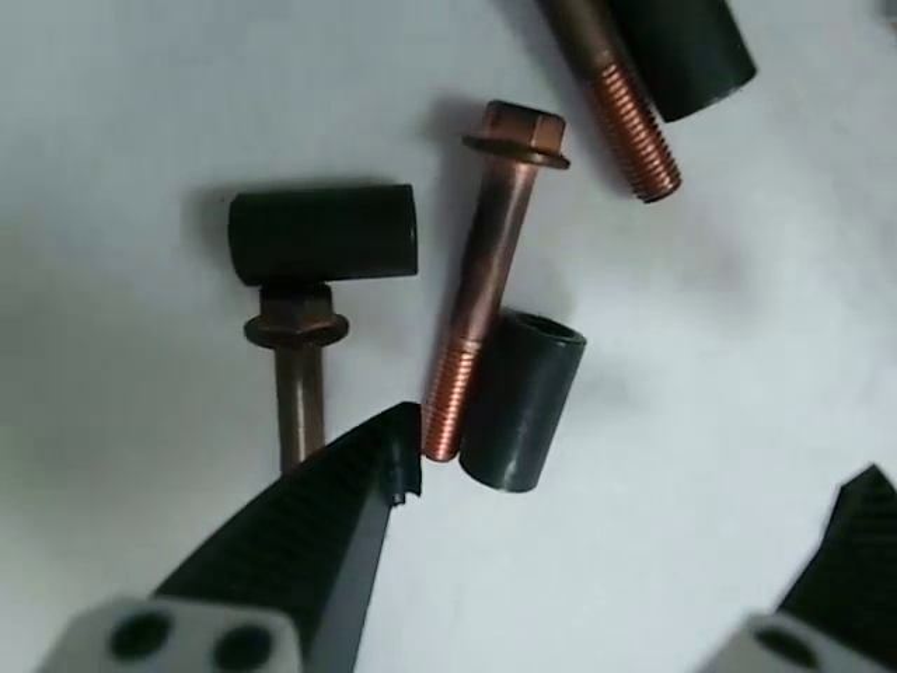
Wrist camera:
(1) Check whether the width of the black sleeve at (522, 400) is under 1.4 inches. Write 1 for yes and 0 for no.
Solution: 1
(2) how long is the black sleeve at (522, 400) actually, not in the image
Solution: approximately 1.4 inches
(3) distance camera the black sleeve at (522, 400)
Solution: approximately 5.0 inches
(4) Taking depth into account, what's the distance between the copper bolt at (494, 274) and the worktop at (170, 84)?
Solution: approximately 2.9 inches
